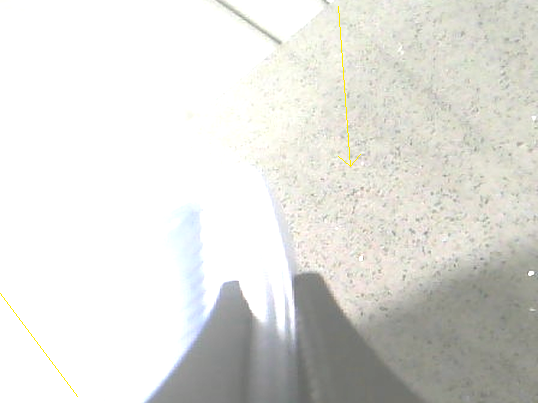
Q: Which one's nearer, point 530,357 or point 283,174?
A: Point 530,357.
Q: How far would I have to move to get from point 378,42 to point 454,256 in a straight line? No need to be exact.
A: 225 mm.
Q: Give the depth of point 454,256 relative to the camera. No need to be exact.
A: 333 mm.
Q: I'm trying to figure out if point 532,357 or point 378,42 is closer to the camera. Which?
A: Point 532,357.
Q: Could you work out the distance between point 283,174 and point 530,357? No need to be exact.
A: 276 mm.
